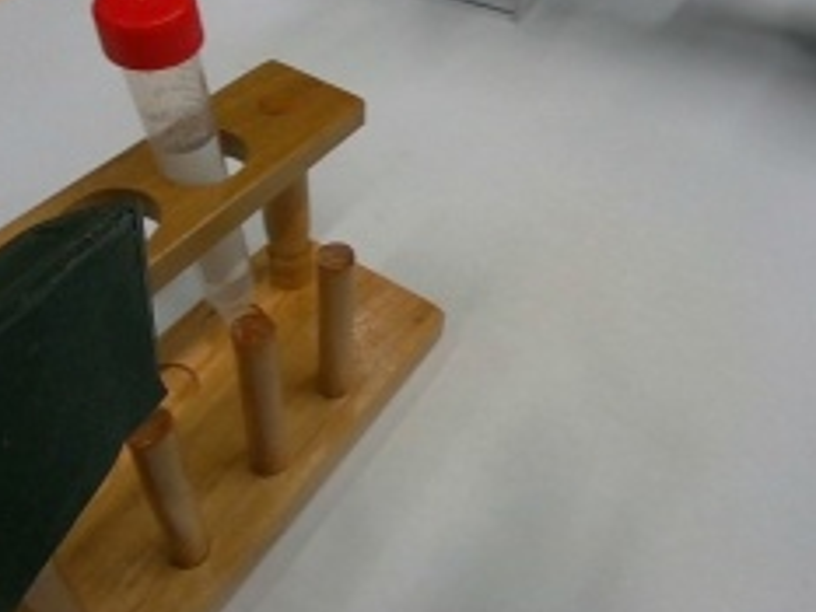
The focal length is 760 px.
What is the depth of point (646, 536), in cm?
21.5
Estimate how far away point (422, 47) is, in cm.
40.2
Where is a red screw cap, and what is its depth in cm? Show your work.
Location: (148, 19)
Opposite edges: (98, 34), (196, 9)
Size in the image = √((196 - 98)² + (34 - 9)²) = 101 px
Actual size ≈ 2.0 cm
Distance from the camera = focal length · actual size / size in the image = 760 · 2.0 / 101 = 15.0 cm
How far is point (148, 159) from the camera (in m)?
0.188
